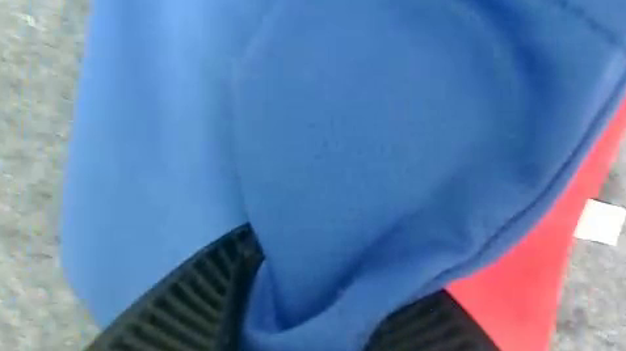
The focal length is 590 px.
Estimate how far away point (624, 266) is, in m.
0.234
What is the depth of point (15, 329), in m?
0.216
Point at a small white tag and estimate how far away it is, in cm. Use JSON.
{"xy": [599, 220], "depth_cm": 22.6}
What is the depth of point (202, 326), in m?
0.096
